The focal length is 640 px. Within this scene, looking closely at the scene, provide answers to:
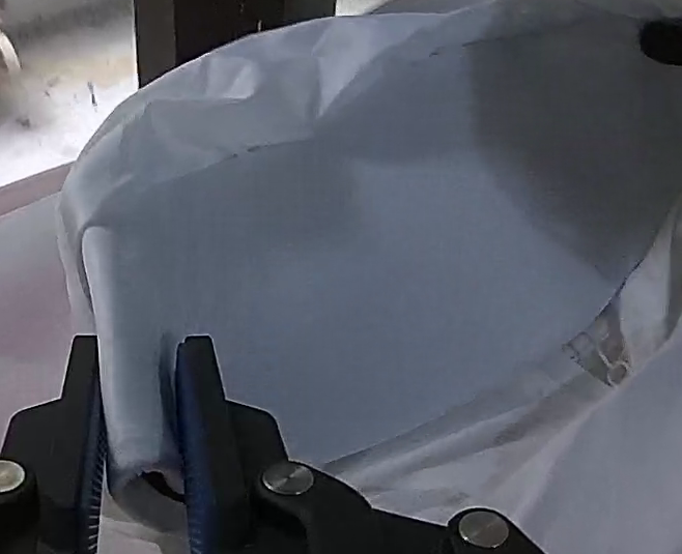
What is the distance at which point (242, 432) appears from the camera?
9.1 centimetres

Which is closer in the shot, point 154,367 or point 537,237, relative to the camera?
point 154,367

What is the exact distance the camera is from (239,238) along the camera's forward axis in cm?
13.8

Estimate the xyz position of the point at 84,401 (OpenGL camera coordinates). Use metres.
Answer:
(-0.038, -0.020, -0.091)

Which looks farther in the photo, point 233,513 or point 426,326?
point 426,326

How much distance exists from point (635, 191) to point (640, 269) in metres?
0.028

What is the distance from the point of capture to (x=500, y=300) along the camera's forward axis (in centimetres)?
17.4

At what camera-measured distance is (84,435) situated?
85 mm

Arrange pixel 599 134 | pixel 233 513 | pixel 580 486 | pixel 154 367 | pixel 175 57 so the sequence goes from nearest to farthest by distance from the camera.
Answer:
pixel 233 513 → pixel 154 367 → pixel 580 486 → pixel 599 134 → pixel 175 57

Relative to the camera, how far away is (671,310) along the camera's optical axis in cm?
19.0

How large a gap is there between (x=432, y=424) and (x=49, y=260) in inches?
4.71

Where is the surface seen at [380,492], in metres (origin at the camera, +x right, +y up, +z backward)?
(0.011, -0.048, -0.140)

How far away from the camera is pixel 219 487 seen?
0.254 ft

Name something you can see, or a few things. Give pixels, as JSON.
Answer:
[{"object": "white garment", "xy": [356, 236]}]

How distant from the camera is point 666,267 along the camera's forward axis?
200 mm

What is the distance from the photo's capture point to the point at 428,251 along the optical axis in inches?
6.57

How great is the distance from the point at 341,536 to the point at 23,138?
135.6 centimetres
